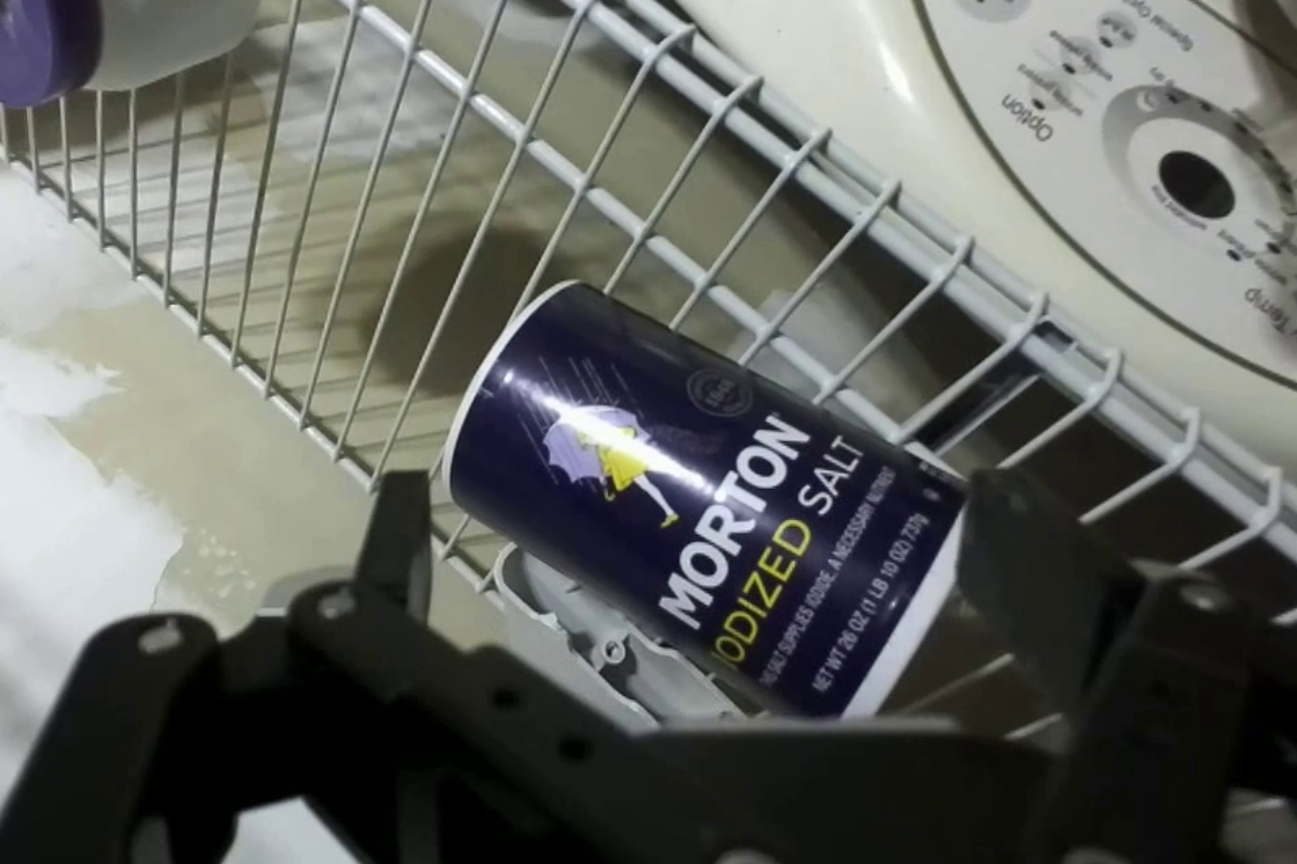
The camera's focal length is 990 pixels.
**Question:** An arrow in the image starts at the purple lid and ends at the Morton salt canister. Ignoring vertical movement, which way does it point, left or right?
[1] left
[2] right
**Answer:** [2] right

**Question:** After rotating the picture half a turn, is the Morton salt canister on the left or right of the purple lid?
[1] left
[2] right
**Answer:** [1] left

